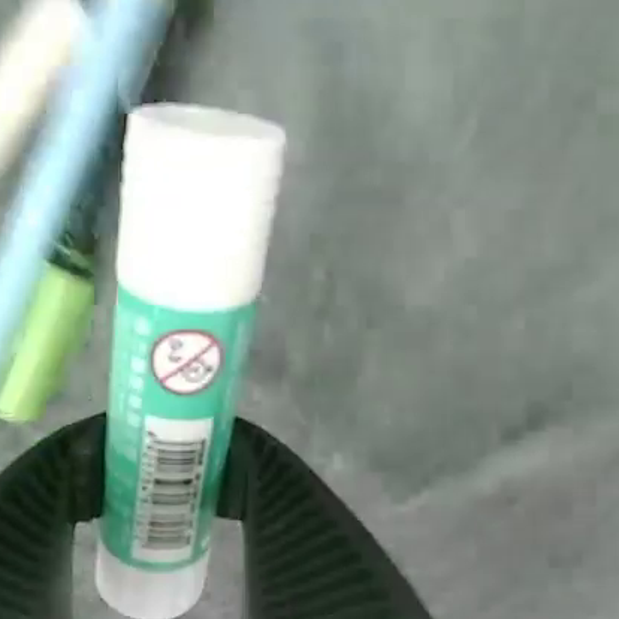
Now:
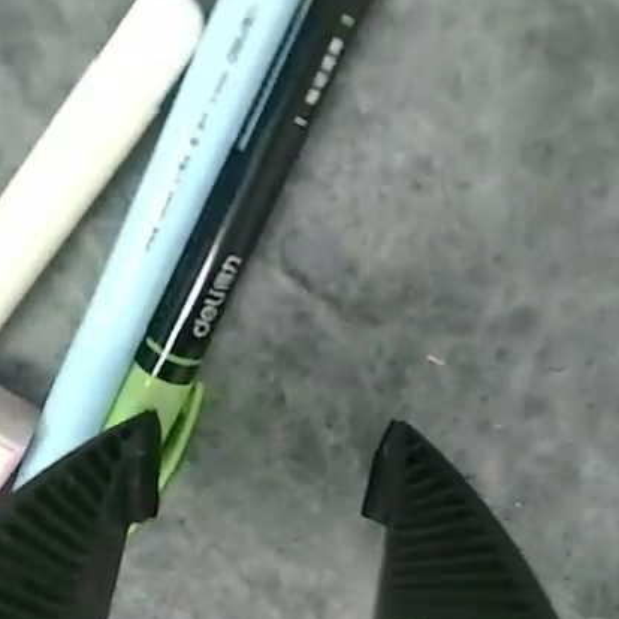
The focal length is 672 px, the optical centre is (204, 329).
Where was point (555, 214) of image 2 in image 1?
[333, 181]
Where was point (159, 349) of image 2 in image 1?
[67, 250]
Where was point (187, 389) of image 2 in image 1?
[90, 291]
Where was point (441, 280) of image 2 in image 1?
hidden
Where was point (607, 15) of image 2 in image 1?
[357, 54]
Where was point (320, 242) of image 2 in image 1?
hidden
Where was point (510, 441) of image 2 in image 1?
[315, 340]
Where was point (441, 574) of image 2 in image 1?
on the gripper
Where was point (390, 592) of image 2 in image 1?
on the gripper
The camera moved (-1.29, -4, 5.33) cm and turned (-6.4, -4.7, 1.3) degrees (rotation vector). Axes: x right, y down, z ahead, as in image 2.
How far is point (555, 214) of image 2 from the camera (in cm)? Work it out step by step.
Same point in image 1: (333, 181)
Lens distortion: small
With the camera's turn undone = (333, 181) rotated by (6.4, 4.7, -1.3) degrees = (392, 92)
Disparity in x = 392 - 555 = -163 px
Pixels from centre = 392 - 204 = 188 px
Depth = (focal length × move right - pixels from centre × move ahead) / disparity = (672 × (-1.29) - 188 × 5.33) / (-163) = (-866.88 - 1002.04) / (-163) = -1868.92 / (-163) = 11.5 cm
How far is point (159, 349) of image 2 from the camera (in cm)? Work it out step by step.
Same point in image 1: (67, 250)
Lens distortion: small
With the camera's turn undone = (67, 250) rotated by (6.4, 4.7, -1.3) degrees = (119, 177)
Disparity in y = 177 - 349 = -172 px
Pixels from centre = 177 - 329 = -152 px
Depth = (focal length × move down - pixels from centre × move ahead) / disparity = (672 × (-4) - (-152) × 5.33) / (-172) = (-2688 - (-810.16)) / (-172) = -1877.84 / (-172) = 10.9 cm
